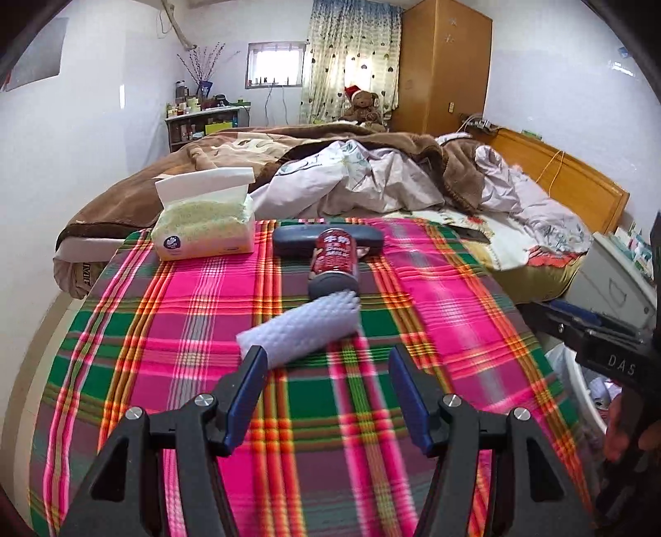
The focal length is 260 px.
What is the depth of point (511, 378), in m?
0.198
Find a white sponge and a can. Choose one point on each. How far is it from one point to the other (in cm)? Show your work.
White sponge: pixel (308, 327), depth ≈ 20.4 cm
Can: pixel (334, 269), depth ≈ 23.3 cm
Gap across the image ≈ 5.3 cm
Depth gap = 23.3 − 20.4 = 2.9 cm
Distance = √(gap across the image² + depth gap²) = √(5.3² + 2.9²) = 6.0 cm
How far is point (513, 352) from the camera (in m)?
0.222
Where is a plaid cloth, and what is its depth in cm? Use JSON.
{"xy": [326, 459], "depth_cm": 14.8}
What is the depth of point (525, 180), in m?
0.960
